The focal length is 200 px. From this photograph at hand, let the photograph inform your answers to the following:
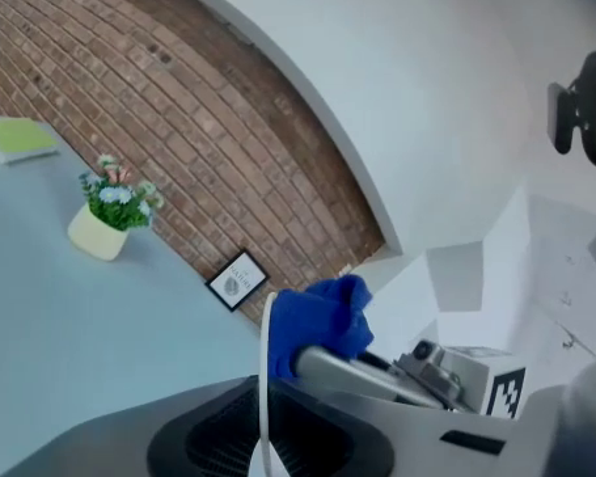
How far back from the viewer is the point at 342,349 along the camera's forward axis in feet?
0.331

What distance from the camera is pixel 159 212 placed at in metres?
0.590

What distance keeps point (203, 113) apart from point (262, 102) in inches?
7.70

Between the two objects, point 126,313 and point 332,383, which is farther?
point 126,313

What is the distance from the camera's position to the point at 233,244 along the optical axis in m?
0.702

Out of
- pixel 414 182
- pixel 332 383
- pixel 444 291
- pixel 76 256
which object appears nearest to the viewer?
pixel 332 383

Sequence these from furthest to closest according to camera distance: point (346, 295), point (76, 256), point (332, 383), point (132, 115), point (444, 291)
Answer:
1. point (444, 291)
2. point (132, 115)
3. point (76, 256)
4. point (346, 295)
5. point (332, 383)

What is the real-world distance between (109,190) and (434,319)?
4.599 feet

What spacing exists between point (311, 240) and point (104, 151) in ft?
2.732

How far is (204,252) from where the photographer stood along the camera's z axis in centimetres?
67.3

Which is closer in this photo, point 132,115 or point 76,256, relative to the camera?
point 76,256

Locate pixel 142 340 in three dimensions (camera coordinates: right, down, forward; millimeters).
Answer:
(-285, 179, 260)

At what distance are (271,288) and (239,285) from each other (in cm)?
15.4

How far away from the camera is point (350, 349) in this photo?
10.1 centimetres

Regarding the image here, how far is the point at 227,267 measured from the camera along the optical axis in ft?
2.228

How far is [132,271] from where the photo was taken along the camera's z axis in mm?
366

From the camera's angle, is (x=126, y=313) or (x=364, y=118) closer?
(x=126, y=313)

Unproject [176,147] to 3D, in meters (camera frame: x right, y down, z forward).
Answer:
(-0.383, -0.319, 0.567)

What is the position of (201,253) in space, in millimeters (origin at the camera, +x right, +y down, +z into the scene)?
(-354, 47, 670)

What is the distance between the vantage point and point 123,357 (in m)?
0.203

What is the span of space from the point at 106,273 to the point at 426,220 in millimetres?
1043

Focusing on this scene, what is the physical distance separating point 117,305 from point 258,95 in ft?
2.408

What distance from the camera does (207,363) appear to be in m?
0.368
